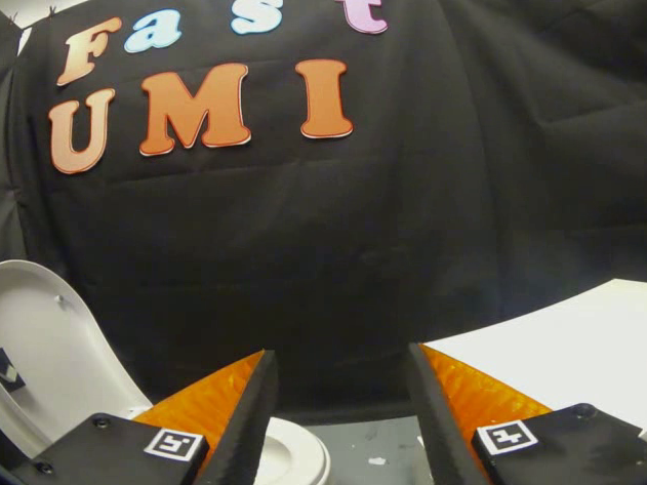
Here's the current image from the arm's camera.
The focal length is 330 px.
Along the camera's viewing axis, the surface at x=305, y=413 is 1347 millimetres out.
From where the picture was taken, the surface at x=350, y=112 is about 1122 millimetres away.
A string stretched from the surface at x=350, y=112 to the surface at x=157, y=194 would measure 798 millimetres.
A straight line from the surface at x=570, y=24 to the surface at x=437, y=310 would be 1389 millimetres long.
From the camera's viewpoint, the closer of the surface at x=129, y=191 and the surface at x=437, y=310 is the surface at x=129, y=191.
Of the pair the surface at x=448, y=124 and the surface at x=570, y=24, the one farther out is the surface at x=448, y=124.
